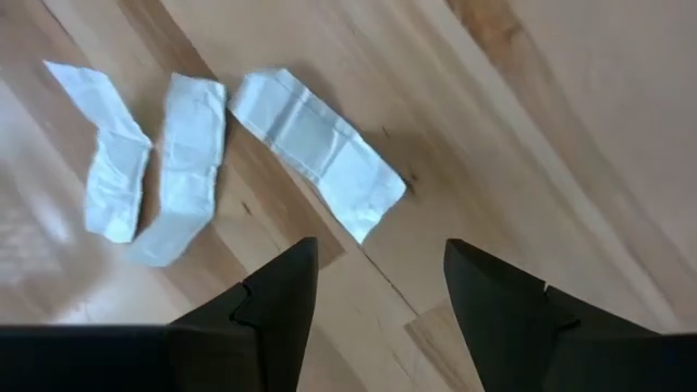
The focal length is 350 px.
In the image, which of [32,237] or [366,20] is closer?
[366,20]

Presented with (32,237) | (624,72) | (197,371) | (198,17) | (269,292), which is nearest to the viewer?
(197,371)

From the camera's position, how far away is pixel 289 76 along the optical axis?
0.449ft

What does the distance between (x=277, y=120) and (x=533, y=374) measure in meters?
0.117

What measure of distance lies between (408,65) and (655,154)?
0.091m

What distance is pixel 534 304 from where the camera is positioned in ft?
0.216

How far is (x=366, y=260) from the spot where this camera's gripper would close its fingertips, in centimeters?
3.7

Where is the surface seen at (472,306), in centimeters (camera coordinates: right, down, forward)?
(3.0, 2.7, 8.7)

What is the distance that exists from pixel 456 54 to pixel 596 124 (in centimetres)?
5.5

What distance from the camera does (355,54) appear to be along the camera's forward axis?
13.6 cm

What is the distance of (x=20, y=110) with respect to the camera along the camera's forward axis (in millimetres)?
169

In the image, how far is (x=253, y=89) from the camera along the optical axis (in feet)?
0.457

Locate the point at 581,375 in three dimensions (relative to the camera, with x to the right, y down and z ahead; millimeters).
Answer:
(35, 27, 52)

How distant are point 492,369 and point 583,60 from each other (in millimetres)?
108

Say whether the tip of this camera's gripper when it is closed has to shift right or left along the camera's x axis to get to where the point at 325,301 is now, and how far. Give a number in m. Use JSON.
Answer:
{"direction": "left", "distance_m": 0.021}

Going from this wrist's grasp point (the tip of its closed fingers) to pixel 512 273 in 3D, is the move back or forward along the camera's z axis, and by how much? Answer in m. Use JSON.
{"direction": "back", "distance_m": 0.030}

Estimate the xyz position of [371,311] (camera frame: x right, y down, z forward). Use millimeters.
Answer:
(9, 48, 149)

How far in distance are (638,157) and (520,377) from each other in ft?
0.327

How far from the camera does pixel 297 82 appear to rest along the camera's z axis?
0.137 metres

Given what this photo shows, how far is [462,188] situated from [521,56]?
5.1 cm

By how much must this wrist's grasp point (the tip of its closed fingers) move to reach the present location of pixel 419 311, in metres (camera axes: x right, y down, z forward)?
(0.018, 0.027, 0.035)

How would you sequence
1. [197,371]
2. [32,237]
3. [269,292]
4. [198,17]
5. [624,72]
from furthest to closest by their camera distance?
[32,237] → [198,17] → [624,72] → [269,292] → [197,371]

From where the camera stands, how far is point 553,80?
0.124 meters

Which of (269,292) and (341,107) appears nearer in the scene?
(269,292)

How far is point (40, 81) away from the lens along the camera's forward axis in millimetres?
165

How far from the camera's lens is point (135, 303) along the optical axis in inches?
6.77

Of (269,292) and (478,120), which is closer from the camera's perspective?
(269,292)
